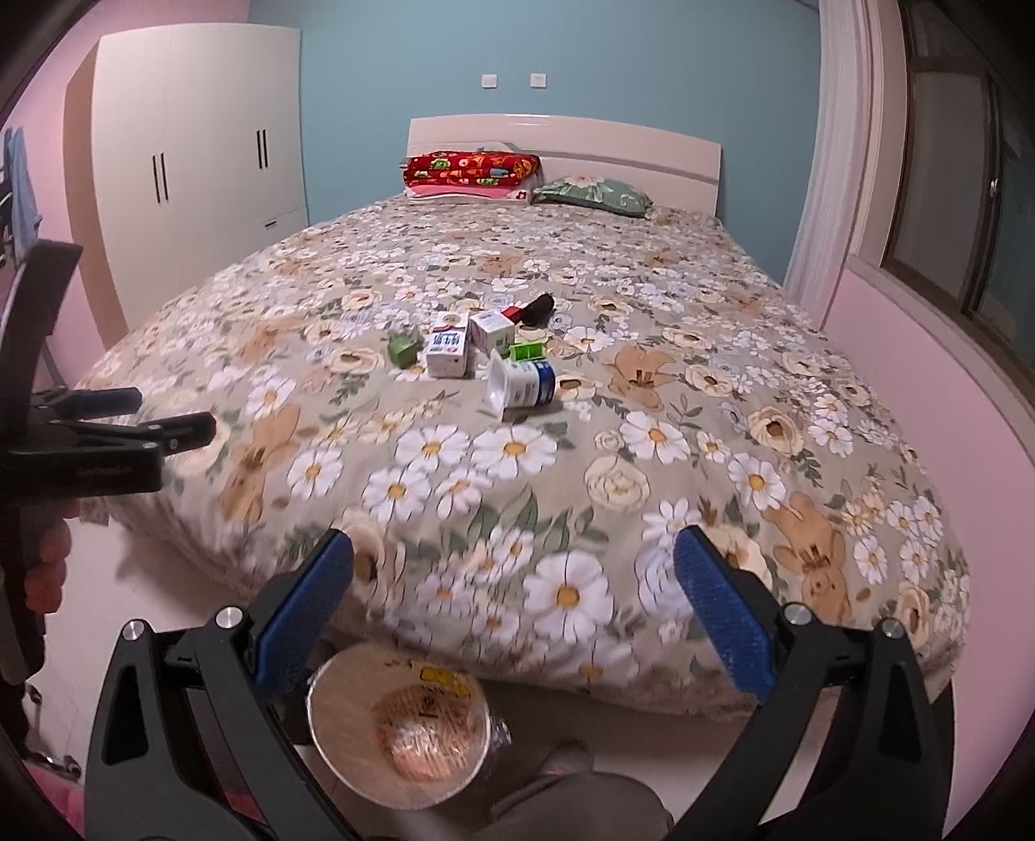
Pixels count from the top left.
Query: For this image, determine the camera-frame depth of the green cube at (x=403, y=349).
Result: 21 inches.
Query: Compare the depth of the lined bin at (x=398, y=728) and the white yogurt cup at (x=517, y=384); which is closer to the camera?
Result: The white yogurt cup.
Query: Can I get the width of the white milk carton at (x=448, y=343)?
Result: 2 inches.
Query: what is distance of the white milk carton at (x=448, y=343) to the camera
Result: 20 inches.
